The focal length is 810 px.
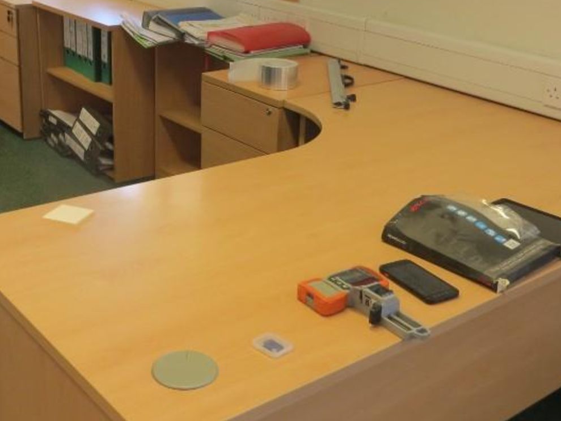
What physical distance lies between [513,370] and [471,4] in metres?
1.34

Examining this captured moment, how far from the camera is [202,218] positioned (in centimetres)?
163

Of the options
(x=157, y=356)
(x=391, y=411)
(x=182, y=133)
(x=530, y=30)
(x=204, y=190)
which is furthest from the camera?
(x=182, y=133)

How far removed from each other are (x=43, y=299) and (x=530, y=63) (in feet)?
5.46

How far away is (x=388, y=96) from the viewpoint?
256 centimetres

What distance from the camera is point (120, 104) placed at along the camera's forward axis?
11.7 feet

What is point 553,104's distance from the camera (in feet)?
7.74

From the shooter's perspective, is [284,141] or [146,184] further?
[284,141]

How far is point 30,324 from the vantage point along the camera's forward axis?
4.05 feet

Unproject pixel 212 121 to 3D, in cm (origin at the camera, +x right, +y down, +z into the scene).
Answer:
(-23, -30, 273)

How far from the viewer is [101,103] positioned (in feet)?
13.7

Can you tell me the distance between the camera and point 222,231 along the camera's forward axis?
1.57m

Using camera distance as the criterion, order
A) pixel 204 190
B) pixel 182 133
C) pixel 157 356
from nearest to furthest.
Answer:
pixel 157 356 → pixel 204 190 → pixel 182 133

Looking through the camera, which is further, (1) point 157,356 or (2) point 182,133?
(2) point 182,133

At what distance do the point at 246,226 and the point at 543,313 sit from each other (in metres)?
0.64

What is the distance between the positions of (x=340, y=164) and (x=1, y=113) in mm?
2915

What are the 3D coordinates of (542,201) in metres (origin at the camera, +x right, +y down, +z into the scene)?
(0.57, -0.02, 1.78)

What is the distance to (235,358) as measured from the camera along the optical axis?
1172mm

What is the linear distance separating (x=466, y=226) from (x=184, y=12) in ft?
7.26

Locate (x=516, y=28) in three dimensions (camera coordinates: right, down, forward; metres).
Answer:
(0.72, -0.56, 2.48)

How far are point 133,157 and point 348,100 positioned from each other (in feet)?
5.00

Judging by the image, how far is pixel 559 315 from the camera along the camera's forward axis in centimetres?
174

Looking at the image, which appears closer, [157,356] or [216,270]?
[157,356]
